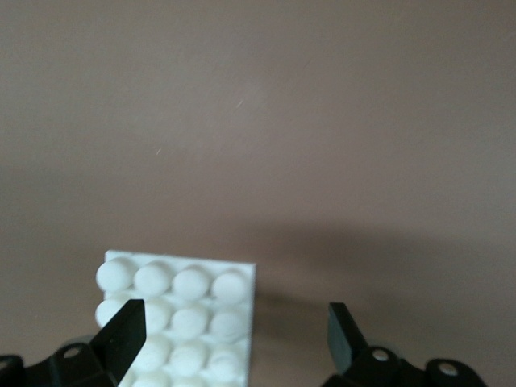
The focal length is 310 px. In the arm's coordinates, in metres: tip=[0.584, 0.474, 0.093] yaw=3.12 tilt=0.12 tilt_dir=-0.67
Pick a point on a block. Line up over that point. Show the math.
Block: at (197, 298)
Going straight down, the gripper lands at: (257, 261)
Error right in the picture ≈ -0.046 m
Error up in the picture ≈ -0.026 m
Picture right, in the arm's axes = (cos(yaw), sin(yaw)) = (cos(3.12), sin(3.12)) = (-1.000, 0.022)
Picture up, in the arm's axes = (-sin(yaw), cos(yaw)) = (-0.022, -1.000)
Move = error right * picture right + error up * picture up = -0.046 * (-1.000, 0.022) + (-0.026) * (-0.022, -1.000) = (0.047, 0.025) m
New position = tip + move = (0.584, 0.474) + (0.047, 0.025) = (0.631, 0.499) m
Length of the move = sqrt(0.047^2 + 0.025^2) = 0.053 m
Already lined up (within 0.02 m)? 0.053 >= 0.02, so no
